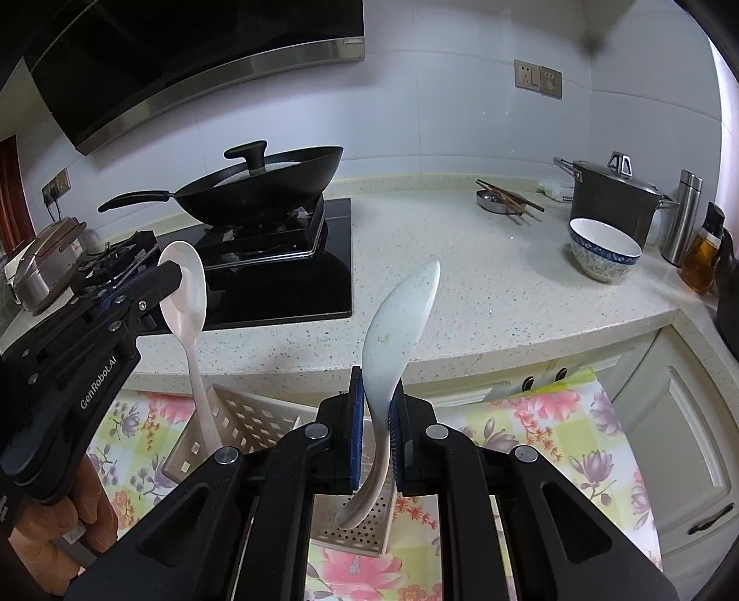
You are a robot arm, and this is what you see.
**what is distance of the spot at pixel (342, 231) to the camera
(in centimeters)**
51.5

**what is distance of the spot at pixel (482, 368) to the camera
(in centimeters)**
28.4

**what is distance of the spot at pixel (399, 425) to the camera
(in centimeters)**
8.6

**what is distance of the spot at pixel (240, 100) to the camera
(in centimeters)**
56.6

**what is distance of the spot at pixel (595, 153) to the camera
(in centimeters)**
65.6

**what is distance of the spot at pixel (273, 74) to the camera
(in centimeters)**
53.4

